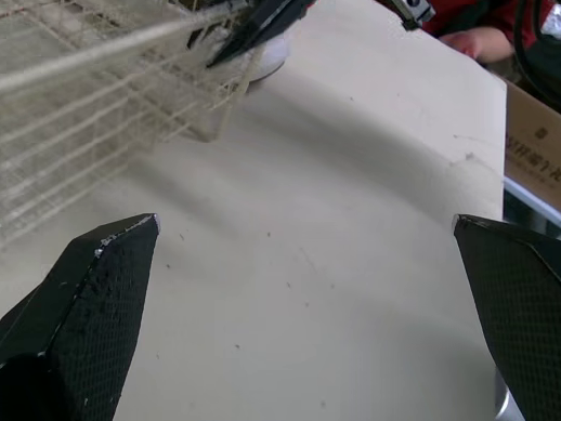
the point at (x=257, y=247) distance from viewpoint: 23.3 centimeters
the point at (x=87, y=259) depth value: 6.9 centimeters
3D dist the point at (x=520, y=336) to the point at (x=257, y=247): 16.5 centimeters
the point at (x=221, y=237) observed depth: 22.7 centimeters
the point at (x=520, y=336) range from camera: 7.7 centimeters
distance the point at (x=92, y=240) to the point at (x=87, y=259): 0.6 centimeters
